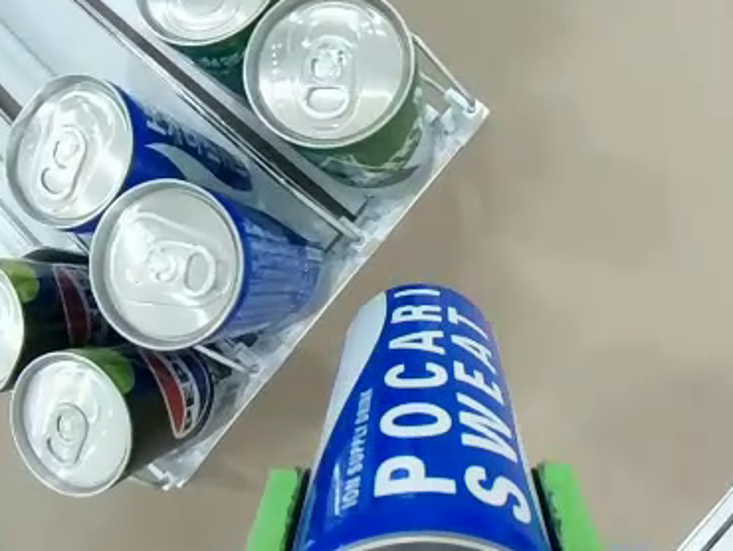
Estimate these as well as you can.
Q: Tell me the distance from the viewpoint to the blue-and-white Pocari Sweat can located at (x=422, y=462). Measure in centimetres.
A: 12.1 centimetres
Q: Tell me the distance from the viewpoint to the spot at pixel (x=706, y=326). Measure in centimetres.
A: 32.6 centimetres
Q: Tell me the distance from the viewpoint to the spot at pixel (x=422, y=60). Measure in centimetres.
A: 34.4 centimetres
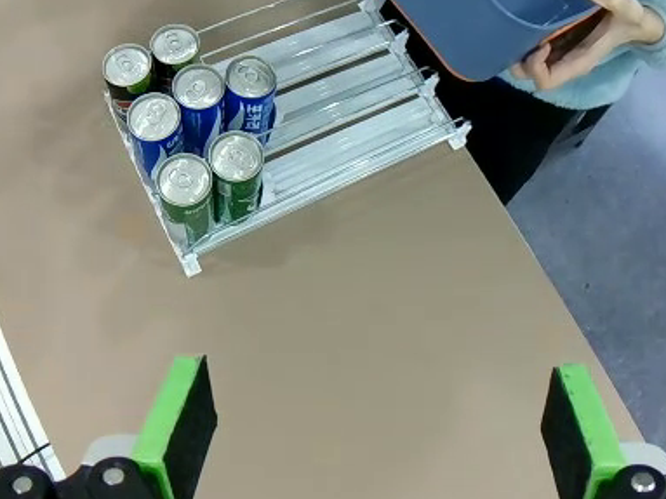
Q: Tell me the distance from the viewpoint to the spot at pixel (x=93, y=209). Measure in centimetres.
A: 67.7 centimetres
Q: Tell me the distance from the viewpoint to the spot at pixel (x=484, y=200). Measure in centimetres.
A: 74.7 centimetres
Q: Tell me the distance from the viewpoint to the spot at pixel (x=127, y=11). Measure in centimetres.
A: 75.7 centimetres
